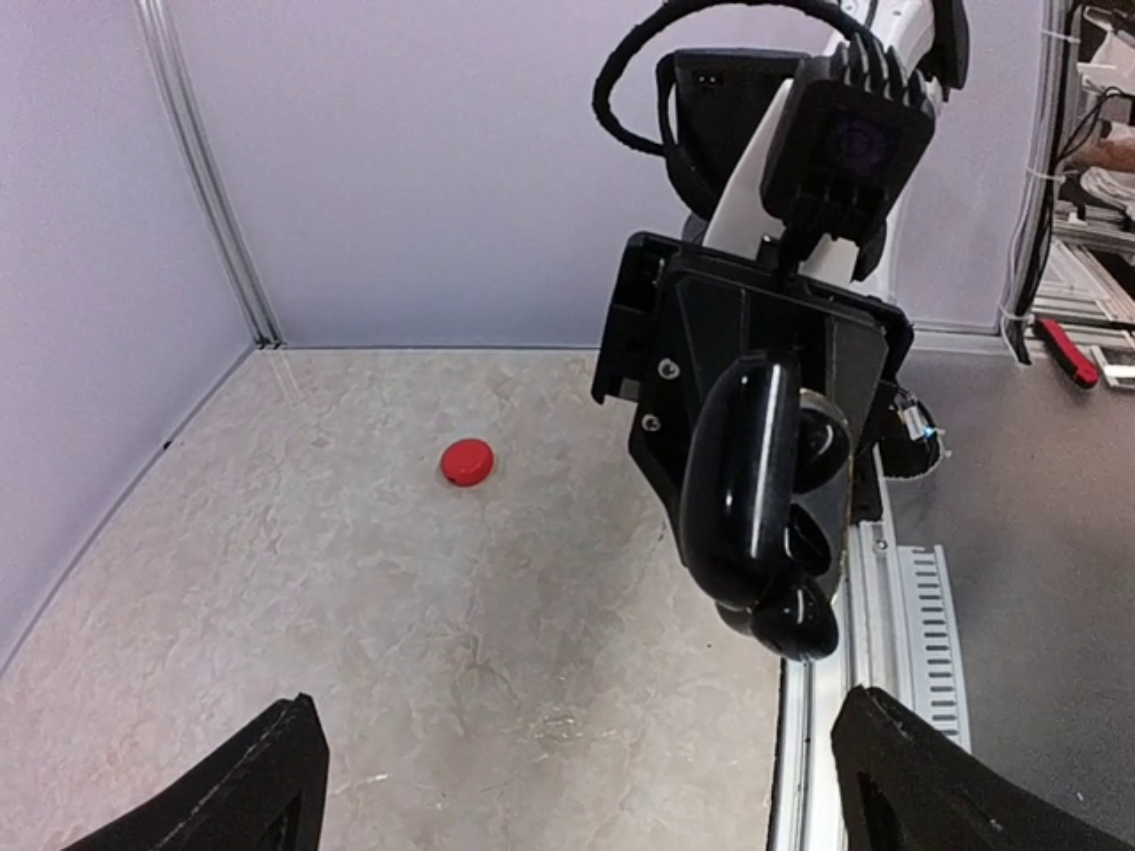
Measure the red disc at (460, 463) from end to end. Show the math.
True span: about 4.8 cm
Edge pixels: (442, 463), (493, 463)
Apparent span = 493 - 442 = 51 px
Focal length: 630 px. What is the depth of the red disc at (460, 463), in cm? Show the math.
Distance = focal length * true span / apparent span = 630 * 4.8 / 51 = 59.3 cm
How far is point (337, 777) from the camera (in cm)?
35.6
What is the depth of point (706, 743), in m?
0.35
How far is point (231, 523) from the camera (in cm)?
55.7
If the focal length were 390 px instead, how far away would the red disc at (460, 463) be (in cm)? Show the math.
Distance = focal length * true span / apparent span = 390 * 4.8 / 51 = 36.7 cm
